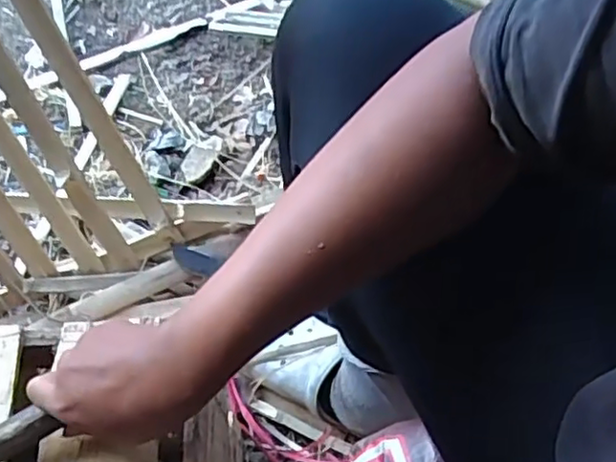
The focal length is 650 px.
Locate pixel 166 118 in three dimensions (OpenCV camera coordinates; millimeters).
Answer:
(-231, -178, 1074)

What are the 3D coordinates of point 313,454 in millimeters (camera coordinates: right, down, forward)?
(6, 278, 782)

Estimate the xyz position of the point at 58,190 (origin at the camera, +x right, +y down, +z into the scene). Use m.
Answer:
(-0.309, -0.048, 0.795)

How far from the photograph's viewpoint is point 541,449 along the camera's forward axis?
20.31 inches

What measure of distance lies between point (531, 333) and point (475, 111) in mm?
218

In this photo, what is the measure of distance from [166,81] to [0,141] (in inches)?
16.11

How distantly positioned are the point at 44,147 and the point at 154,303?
0.792ft

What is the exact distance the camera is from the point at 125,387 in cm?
39.2

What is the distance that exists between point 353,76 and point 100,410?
0.30 meters

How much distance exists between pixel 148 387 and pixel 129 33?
0.93 m

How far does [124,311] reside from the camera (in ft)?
2.79

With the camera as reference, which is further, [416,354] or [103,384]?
[416,354]

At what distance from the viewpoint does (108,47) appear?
1159mm

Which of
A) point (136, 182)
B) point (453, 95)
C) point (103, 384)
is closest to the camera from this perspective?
point (453, 95)

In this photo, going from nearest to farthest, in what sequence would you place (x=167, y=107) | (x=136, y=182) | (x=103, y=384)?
(x=103, y=384) < (x=136, y=182) < (x=167, y=107)

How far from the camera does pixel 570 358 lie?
1.649 feet

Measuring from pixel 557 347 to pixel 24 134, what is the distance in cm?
60.1

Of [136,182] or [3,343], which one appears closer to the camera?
[3,343]

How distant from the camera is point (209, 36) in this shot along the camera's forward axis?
115.9 centimetres

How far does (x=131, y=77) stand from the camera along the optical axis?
1.12 m

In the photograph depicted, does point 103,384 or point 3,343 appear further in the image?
point 3,343

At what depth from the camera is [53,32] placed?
0.70m

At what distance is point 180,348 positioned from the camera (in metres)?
0.38
